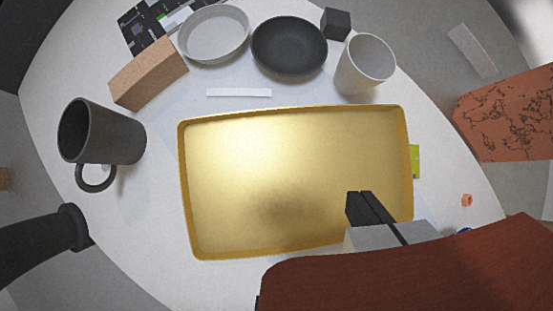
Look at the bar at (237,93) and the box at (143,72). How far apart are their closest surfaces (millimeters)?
Approx. 45mm.
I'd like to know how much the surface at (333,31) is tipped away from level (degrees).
Approx. 90 degrees.
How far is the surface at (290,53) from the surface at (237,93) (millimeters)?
Approx. 97mm.
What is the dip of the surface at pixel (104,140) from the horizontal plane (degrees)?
Approx. 90 degrees.
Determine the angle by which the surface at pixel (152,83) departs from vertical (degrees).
Approx. 0 degrees.
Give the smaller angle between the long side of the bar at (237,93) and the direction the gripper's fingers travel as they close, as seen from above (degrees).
Approx. 1 degree.
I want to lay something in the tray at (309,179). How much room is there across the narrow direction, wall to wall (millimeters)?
Approx. 173mm.
